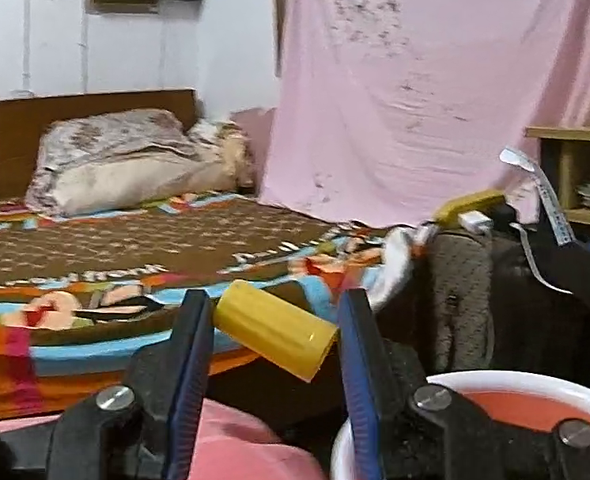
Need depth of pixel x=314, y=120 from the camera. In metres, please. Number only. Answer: 1.777
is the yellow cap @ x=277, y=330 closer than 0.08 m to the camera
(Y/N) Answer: N.
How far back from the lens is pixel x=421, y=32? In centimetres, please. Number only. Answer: 133.0
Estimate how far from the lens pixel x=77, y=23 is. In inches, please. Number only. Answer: 89.5
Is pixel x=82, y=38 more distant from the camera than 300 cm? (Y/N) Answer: N.
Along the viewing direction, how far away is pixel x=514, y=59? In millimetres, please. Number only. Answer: 1078
